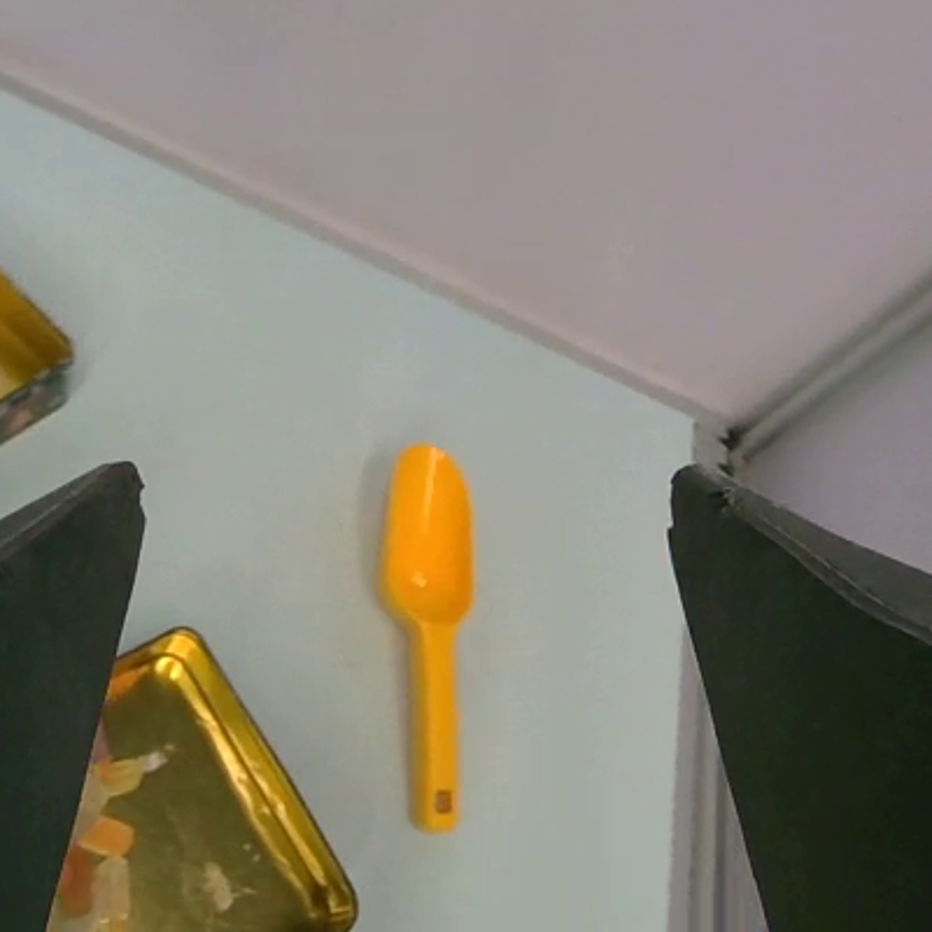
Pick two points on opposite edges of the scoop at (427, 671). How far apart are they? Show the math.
Physical size: about 22.3 cm
Endpoints: (427, 446), (427, 828)
Apparent size = 828 - 446 = 382 px
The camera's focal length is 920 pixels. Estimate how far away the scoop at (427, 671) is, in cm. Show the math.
Distance = focal length * physical size / apparent size = 920 * 22.3 / 382 = 53.7 cm
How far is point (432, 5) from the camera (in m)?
0.598
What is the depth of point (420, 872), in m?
0.506
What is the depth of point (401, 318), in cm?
72.9
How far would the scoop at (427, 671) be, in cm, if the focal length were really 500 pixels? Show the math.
Distance = focal length * physical size / apparent size = 500 * 22.3 / 382 = 29.2 cm
